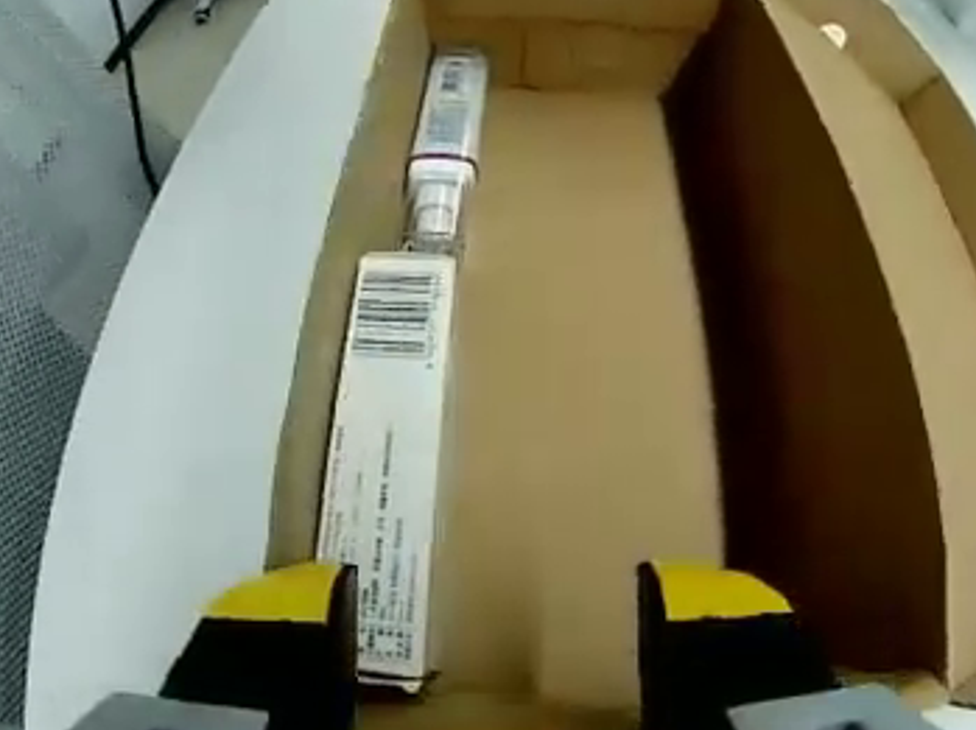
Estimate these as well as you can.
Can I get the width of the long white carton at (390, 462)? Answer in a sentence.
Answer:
The real-world width of the long white carton at (390, 462) is close to 3.0 cm.
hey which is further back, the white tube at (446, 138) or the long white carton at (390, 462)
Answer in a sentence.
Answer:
Looking at the white tube at (446, 138) and the long white carton at (390, 462), the one further back is the white tube.
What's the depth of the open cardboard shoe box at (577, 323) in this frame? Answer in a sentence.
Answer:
Along the camera's viewing axis, the open cardboard shoe box at (577, 323) is 23.0 cm out.
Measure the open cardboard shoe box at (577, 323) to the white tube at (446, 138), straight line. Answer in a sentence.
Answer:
As the crow flies, the open cardboard shoe box at (577, 323) to the white tube at (446, 138) is 9.5 cm.
